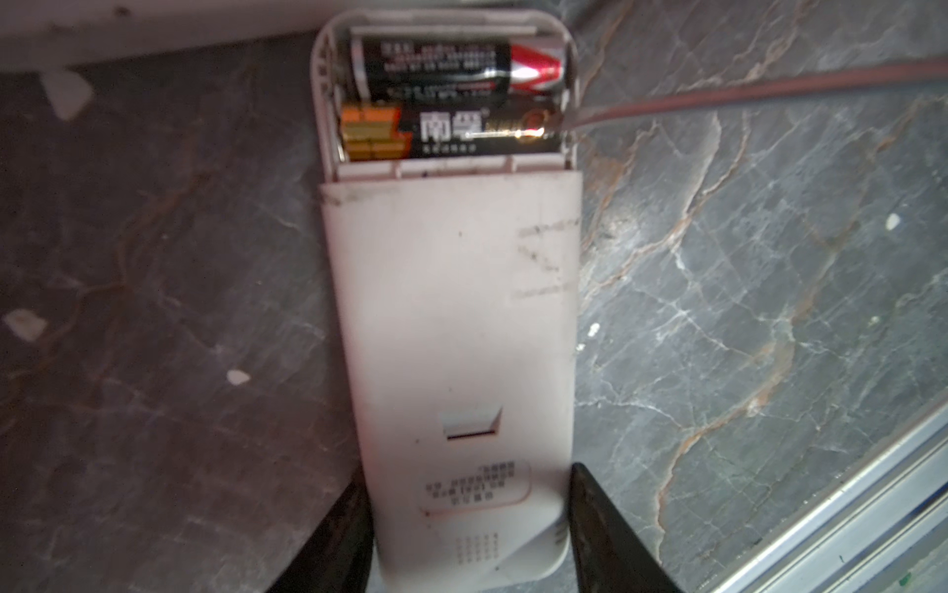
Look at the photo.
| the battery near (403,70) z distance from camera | 6.2 centimeters. |
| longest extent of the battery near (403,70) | 4.1 centimeters. |
